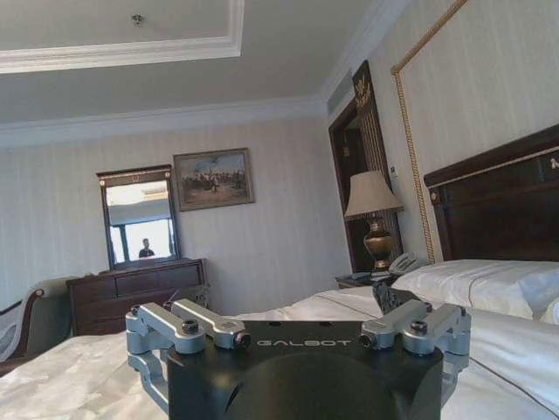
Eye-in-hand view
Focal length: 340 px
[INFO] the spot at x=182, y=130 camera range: 12 ft
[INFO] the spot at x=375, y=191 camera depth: 8 ft
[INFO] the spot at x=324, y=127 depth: 13 ft
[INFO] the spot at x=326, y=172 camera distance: 13 ft
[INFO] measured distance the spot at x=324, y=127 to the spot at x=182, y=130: 5 ft
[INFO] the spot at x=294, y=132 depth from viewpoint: 13 ft
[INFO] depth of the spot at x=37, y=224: 11 ft
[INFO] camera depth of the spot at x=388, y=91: 8 ft
